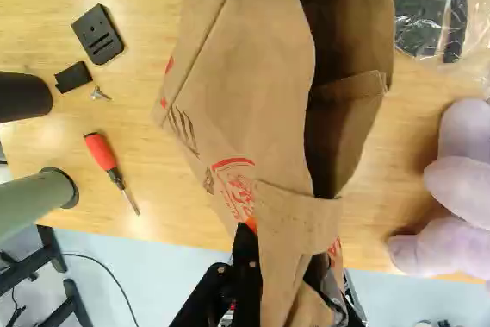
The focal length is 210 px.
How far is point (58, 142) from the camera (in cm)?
38.1
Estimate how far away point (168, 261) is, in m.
1.387
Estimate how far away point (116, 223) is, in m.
0.439
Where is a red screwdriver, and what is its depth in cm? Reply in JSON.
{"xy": [98, 147], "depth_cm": 35.1}
